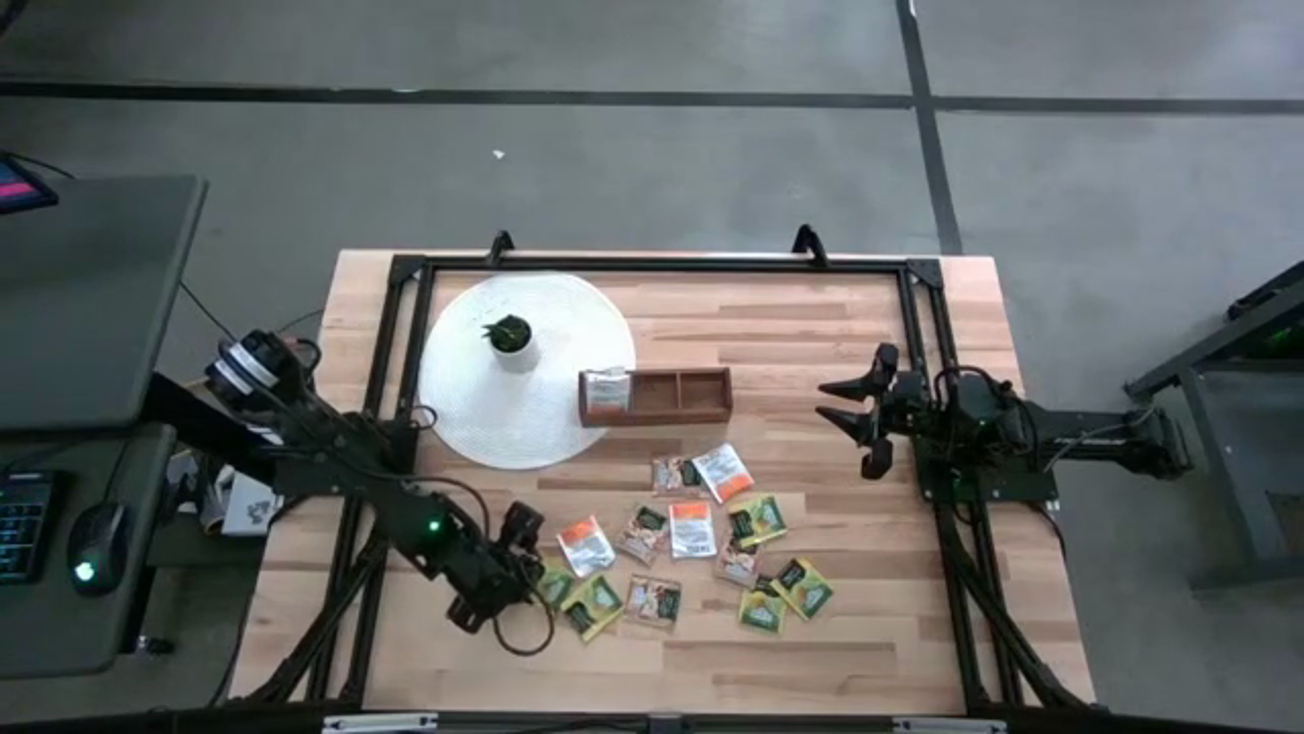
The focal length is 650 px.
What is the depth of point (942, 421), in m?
0.854
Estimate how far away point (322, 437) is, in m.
0.665
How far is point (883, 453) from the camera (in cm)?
82.6
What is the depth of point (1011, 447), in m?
0.837
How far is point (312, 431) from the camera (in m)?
0.659
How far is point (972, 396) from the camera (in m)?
0.787
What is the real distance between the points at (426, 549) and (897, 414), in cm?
61.3
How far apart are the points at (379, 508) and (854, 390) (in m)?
0.626
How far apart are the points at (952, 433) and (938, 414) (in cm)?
3.0
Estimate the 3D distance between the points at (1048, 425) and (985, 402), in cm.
14.2
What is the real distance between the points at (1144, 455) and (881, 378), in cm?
36.4
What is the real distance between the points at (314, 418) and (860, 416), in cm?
65.4
